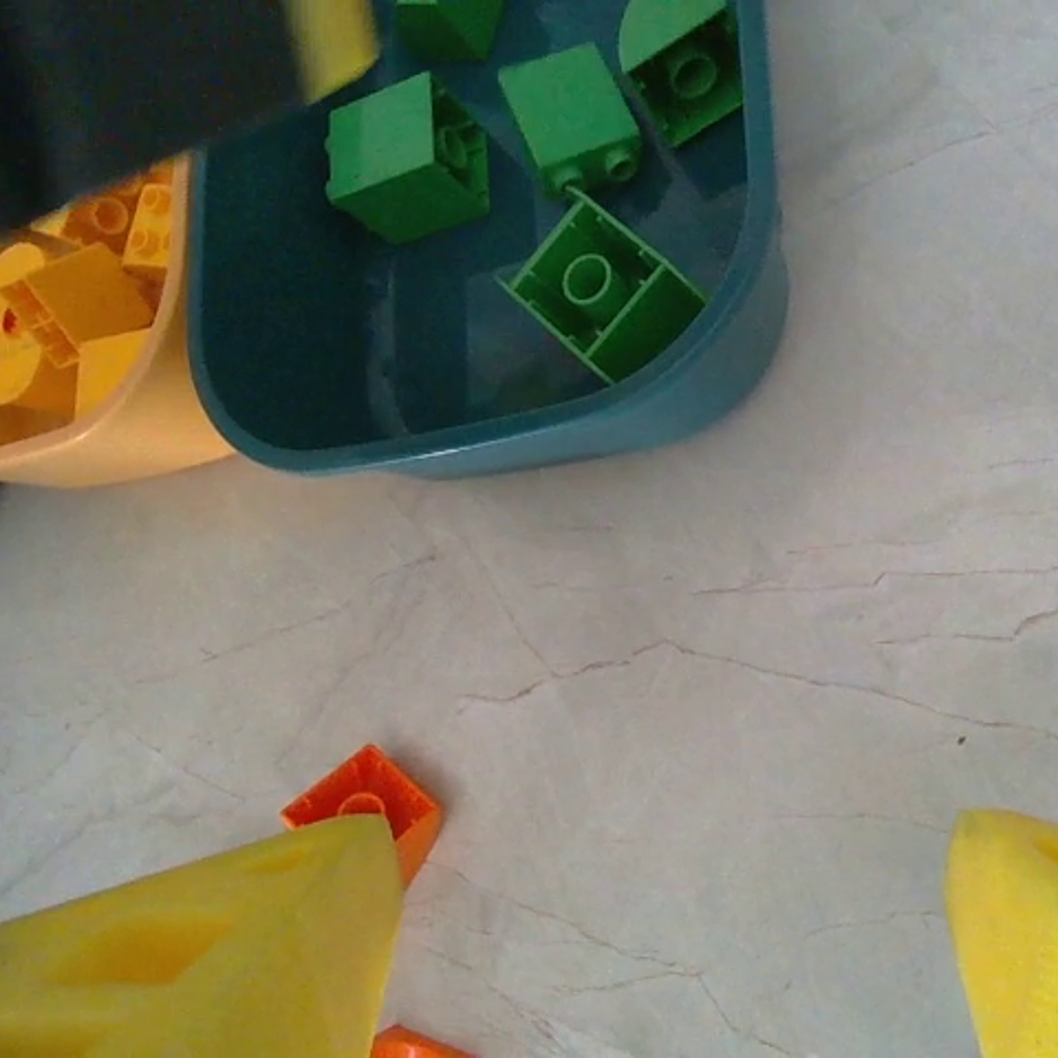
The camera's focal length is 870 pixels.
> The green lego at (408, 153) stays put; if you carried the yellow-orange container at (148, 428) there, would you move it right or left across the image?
Right.
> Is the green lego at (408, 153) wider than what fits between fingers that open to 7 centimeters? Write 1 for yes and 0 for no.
0
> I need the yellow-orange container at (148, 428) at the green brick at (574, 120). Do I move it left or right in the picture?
Right.
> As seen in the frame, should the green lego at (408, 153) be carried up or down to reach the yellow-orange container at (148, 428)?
Down.
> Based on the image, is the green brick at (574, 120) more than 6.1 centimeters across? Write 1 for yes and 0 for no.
0
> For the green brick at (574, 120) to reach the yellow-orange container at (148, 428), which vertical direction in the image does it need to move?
Down.
